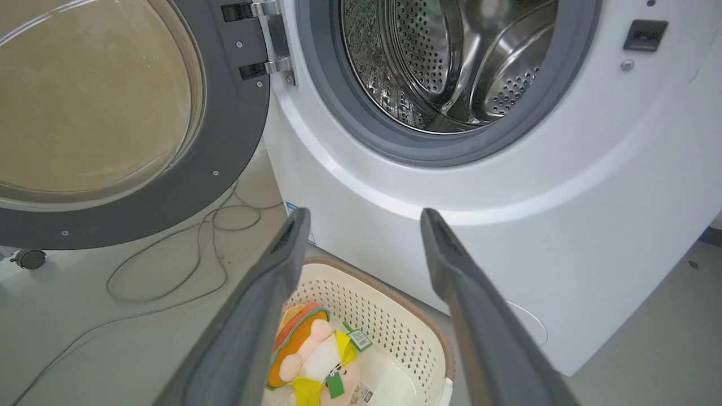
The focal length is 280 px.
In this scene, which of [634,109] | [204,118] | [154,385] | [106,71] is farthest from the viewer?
[154,385]

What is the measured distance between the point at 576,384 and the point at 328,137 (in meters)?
0.558

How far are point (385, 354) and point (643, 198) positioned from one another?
40.7 centimetres

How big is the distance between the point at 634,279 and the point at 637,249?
4.1 centimetres

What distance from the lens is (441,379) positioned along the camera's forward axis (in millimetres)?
325

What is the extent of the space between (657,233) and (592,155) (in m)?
0.091

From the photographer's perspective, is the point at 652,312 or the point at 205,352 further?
the point at 652,312

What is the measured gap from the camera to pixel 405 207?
42.7 cm

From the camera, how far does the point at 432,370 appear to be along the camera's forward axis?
38.3 cm

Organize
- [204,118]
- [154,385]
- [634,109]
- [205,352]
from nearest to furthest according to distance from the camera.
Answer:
[205,352]
[634,109]
[204,118]
[154,385]

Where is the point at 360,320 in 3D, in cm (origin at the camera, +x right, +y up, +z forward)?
(-0.1, -21.4, 49.0)

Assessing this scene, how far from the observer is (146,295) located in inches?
24.72

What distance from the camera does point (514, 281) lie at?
36.8 centimetres

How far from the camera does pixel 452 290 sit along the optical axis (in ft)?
0.247

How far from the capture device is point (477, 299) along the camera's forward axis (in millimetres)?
67

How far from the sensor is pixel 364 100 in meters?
0.449

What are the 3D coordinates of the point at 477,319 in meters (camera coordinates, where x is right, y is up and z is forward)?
(0.027, -0.027, 0.063)

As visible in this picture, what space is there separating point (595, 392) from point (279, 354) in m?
0.491

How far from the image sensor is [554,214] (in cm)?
29.1

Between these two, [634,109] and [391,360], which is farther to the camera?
[391,360]

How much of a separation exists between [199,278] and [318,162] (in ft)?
1.457

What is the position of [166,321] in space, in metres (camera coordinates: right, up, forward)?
(-0.409, -0.257, 0.571)

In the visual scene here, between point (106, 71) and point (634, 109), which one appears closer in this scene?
point (634, 109)
